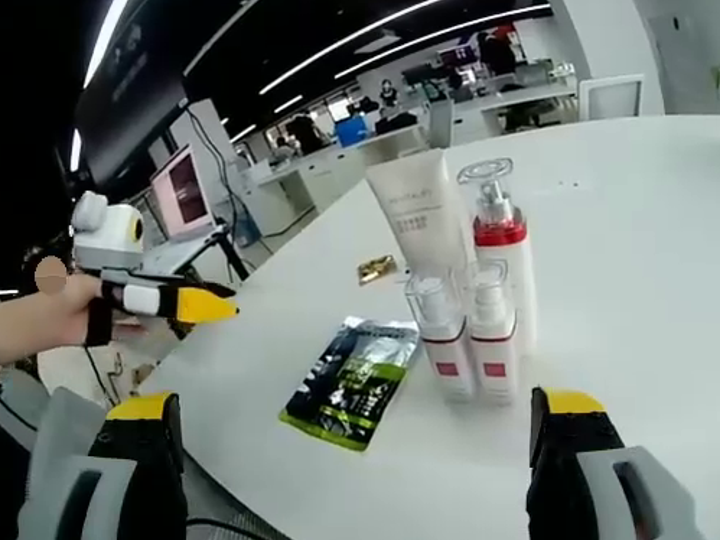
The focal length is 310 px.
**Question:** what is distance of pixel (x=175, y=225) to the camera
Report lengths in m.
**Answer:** 0.819 m

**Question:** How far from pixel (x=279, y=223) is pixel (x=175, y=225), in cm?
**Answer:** 310.2 cm

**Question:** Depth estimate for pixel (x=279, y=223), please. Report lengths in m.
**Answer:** 3.847 m

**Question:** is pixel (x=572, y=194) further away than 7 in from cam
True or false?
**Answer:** True

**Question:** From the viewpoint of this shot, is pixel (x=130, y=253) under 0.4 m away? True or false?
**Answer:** True

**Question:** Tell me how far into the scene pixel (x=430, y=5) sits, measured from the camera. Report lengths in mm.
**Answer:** 3426 mm

